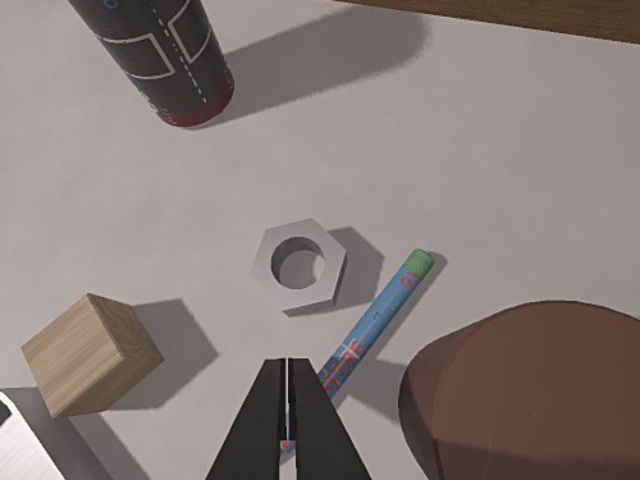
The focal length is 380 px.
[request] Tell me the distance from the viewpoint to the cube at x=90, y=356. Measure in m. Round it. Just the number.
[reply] 0.15
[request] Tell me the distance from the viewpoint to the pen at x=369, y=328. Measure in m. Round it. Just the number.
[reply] 0.16
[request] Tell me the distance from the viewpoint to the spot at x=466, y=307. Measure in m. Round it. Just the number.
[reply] 0.17
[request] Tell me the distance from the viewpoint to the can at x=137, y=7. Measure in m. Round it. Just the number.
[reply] 0.14
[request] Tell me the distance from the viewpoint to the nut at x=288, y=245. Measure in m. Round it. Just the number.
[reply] 0.18
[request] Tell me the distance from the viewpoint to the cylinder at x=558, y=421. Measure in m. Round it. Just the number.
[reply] 0.09
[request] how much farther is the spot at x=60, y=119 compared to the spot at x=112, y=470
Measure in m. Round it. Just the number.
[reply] 0.07
